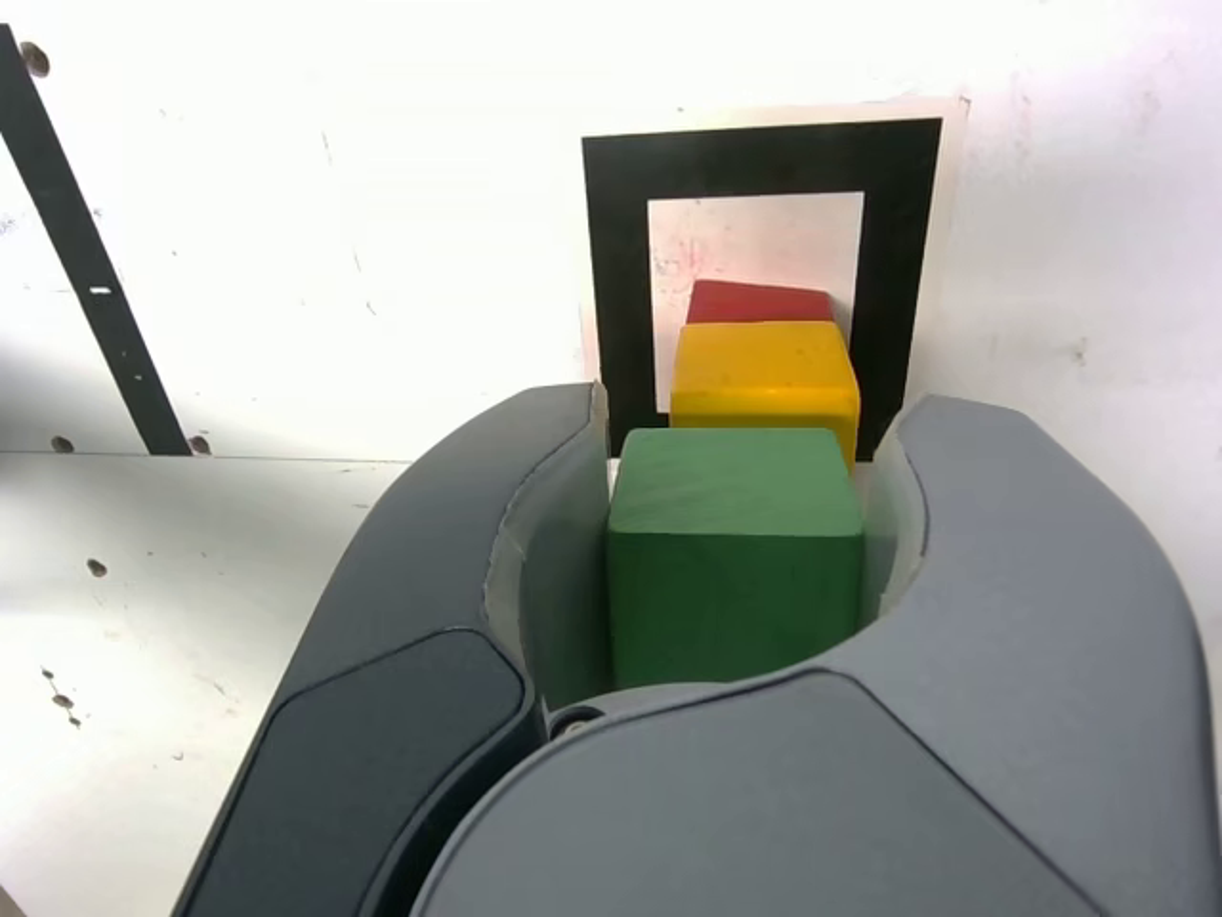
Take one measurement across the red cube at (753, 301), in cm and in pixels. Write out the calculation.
Real span ≈ 4.3 cm
Edges: (690, 301), (833, 301)
Span in pixels = 833 − 690 = 143 px
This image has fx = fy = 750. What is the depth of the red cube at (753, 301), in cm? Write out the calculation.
Distance = focal length × real span ÷ span in pixels = 750 × 4.3 ÷ 143 = 22.6 cm
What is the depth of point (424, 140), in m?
0.219
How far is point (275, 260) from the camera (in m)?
0.247
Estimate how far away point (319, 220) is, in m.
0.237
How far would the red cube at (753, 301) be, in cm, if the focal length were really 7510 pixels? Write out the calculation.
Distance = focal length × real span ÷ span in pixels = 7510 × 4.3 ÷ 143 = 225.8 cm
